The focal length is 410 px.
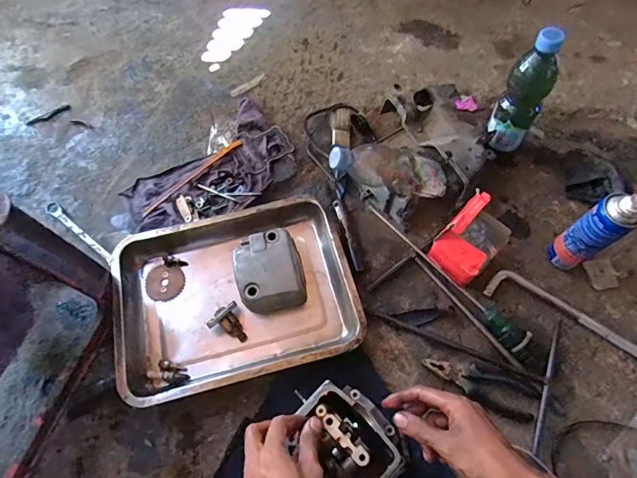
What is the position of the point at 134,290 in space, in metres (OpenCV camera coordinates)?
(-0.287, 0.080, 0.635)

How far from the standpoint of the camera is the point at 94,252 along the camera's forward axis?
69.9cm

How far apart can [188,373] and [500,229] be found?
494 millimetres

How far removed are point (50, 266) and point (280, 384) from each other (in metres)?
0.343

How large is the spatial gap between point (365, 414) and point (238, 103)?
0.618 metres

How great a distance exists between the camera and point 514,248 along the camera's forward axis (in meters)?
0.673

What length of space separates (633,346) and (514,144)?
352 millimetres

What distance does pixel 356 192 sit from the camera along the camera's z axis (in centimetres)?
72.5

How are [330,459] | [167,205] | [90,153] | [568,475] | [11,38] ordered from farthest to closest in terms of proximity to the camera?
[11,38] > [90,153] > [167,205] > [568,475] > [330,459]

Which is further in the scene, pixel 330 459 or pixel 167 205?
pixel 167 205

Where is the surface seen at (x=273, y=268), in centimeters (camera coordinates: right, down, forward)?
(-6.8, 4.5, 61.5)

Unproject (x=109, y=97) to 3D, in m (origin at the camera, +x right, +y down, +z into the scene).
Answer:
(-0.449, -0.304, 0.873)

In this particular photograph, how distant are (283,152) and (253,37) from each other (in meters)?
0.347

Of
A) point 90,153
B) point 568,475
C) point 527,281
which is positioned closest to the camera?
point 568,475

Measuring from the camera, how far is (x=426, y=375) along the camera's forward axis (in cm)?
59.1

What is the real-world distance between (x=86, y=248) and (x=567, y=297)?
797 millimetres

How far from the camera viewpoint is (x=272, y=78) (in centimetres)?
84.8

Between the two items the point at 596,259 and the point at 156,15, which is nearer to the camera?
the point at 596,259

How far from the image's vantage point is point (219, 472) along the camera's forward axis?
1.823 feet

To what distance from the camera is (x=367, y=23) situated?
89.8 centimetres

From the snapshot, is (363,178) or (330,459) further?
(363,178)

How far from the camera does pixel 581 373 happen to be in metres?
0.592

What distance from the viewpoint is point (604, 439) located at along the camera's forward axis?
55.0 cm
